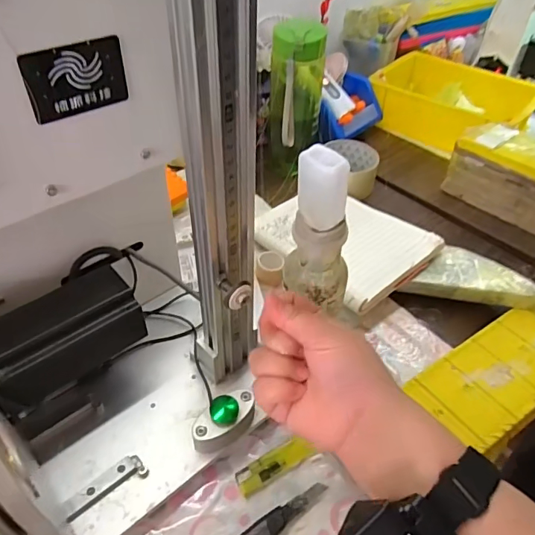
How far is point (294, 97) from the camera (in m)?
0.580
